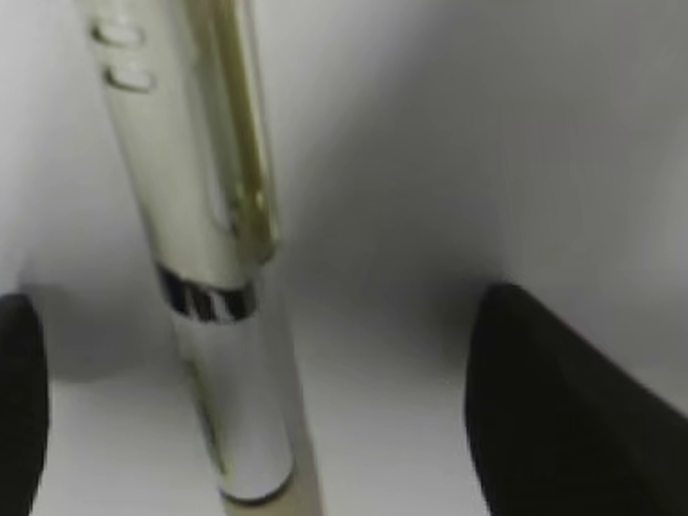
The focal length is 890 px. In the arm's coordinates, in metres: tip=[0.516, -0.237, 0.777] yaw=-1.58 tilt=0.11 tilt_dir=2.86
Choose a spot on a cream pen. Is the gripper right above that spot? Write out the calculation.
Cream pen: at (202, 228)
Where the gripper would land: (260, 362)
Gap right in the image ~ -0.007 m
Gap up in the image ~ 0.026 m
Image right, in the arm's axes = (cos(yaw), sin(yaw)) = (cos(-1.58), sin(-1.58)) = (-0.009, -1.000)
Image up, in the arm's axes = (-sin(yaw), cos(yaw)) = (1.000, -0.009)
Move = gap right * image right + gap up * image up = -0.007 * (-0.009, -1.000) + 0.026 * (1.000, -0.009) = (0.026, 0.007) m
Target = tip + move = (0.516, -0.237) + (0.026, 0.007) = (0.542, -0.230) m
Distance to move = sqrt(0.026**2 + 0.007**2) = 0.027 m
Lined up (within 0.02 m)? 0.027 >= 0.02, so no
